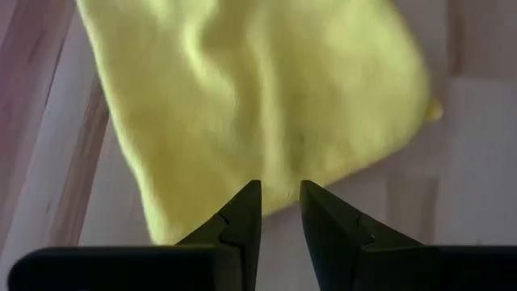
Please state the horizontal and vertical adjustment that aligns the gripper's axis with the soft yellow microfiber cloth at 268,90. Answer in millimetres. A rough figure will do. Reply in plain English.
It needs 6 millimeters to the left and 35 millimeters up.
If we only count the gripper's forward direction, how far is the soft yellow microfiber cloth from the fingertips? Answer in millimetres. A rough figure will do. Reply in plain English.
About 60 millimeters.
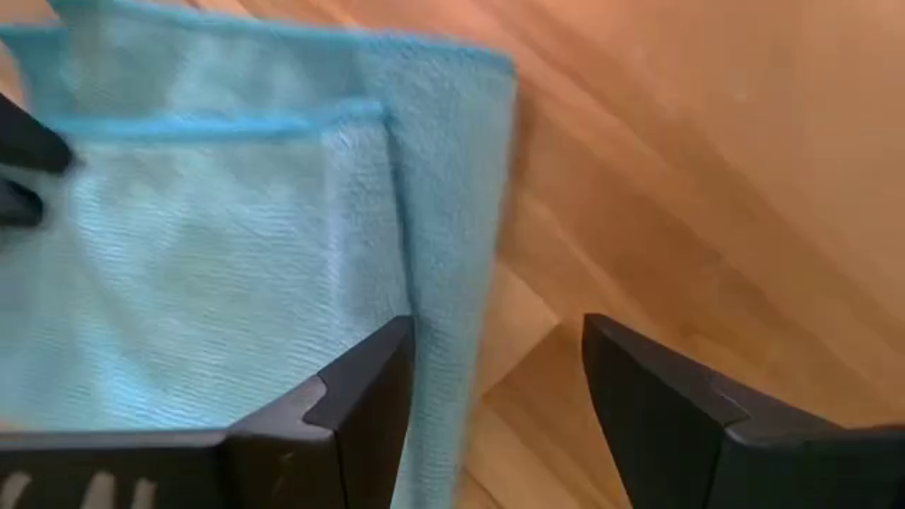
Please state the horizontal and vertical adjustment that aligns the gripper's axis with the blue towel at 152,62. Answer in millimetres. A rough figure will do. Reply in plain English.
It needs 112 millimeters to the left and 63 millimeters up.
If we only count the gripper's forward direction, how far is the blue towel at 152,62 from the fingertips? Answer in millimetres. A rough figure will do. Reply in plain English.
About 67 millimeters.
